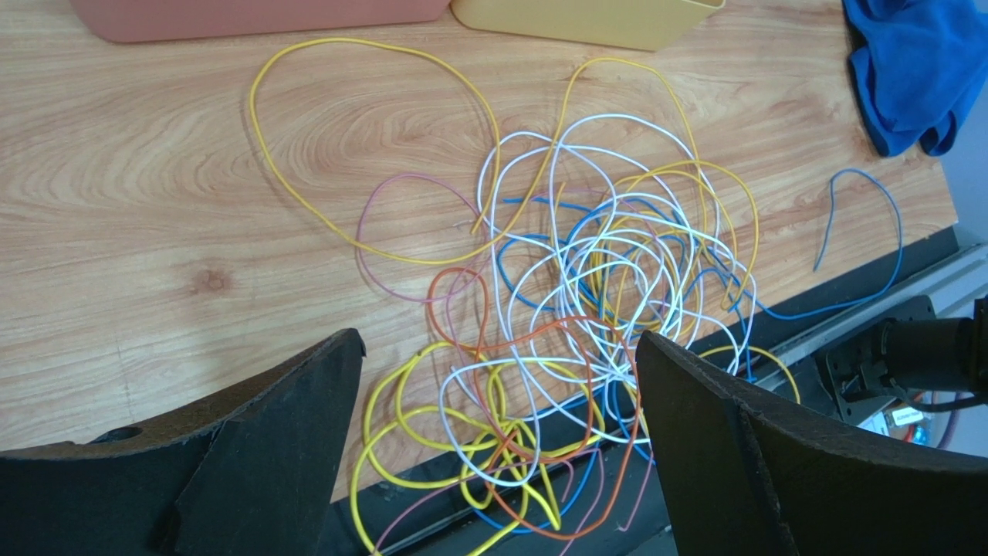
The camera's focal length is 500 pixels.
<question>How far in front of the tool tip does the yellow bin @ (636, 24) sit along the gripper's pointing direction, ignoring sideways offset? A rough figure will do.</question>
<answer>I'd say 11 inches.</answer>
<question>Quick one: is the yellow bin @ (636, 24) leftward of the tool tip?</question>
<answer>no</answer>
